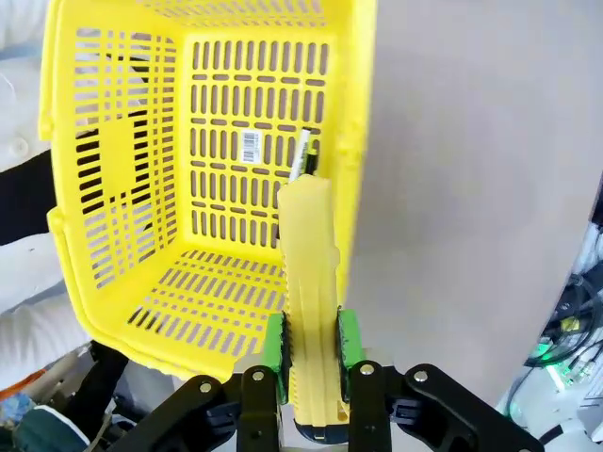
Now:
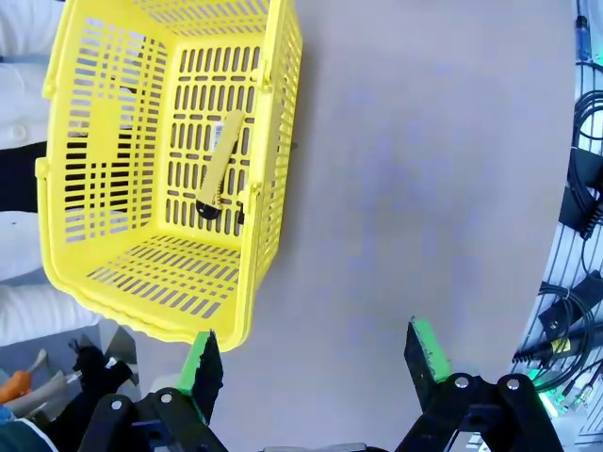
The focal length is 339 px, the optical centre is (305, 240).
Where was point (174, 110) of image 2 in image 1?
[191, 114]
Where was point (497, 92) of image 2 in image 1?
[545, 106]
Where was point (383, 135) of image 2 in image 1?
[431, 148]
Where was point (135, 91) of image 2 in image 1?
[145, 102]
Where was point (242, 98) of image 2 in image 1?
[273, 102]
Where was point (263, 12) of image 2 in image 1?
[301, 11]
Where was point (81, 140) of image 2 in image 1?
[94, 176]
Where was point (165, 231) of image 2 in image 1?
[193, 244]
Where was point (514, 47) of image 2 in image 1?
[566, 58]
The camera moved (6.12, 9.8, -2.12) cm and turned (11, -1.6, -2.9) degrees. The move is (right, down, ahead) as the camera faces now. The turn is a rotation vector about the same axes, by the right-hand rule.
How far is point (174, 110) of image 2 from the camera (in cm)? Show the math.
In image 1: (191, 114)
Lens distortion: too large to triangulate
Estimated depth: about 43.2 cm
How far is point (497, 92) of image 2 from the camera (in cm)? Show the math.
In image 1: (545, 106)
Lens distortion: too large to triangulate
Estimated depth: about 33.7 cm
